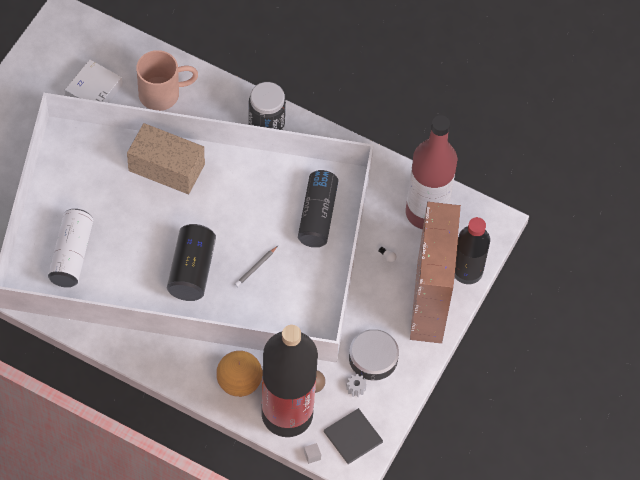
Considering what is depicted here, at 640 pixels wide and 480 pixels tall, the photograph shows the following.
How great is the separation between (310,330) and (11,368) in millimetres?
616

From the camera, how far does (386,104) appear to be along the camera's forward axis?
4.640 metres

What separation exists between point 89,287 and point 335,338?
0.439 m

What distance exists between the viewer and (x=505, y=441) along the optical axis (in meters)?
4.260

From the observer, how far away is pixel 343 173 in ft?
12.364

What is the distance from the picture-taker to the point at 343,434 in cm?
351.7

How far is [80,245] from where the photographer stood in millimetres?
3628

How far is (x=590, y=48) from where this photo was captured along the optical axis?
473.1 centimetres

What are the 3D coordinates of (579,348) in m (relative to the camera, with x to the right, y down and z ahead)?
(0.544, 0.227, 4.367)

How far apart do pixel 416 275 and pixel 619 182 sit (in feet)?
3.452

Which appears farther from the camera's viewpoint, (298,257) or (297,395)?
(298,257)

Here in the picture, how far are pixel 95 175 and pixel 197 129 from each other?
20.1 centimetres

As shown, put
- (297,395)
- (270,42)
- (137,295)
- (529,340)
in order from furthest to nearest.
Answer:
1. (270,42)
2. (529,340)
3. (137,295)
4. (297,395)

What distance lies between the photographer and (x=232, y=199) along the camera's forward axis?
12.252ft

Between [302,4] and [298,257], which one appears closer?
[298,257]

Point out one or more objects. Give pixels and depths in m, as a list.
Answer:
- can [191,262]: 3.596 m
- box [435,272]: 3.440 m

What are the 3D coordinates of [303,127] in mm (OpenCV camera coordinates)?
(-30, -206, 3816)

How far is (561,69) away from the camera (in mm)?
4701
